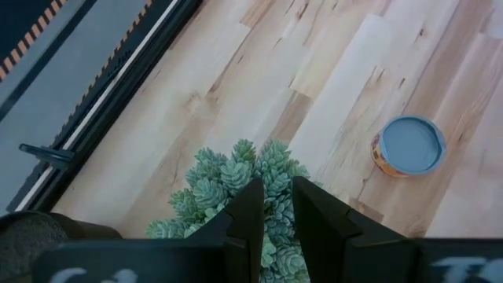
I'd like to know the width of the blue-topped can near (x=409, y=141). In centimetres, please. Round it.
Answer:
Approximately 7 centimetres.
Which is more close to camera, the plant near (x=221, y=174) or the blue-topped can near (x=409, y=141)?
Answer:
The plant.
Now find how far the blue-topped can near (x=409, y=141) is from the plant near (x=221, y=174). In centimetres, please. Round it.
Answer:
Approximately 21 centimetres.
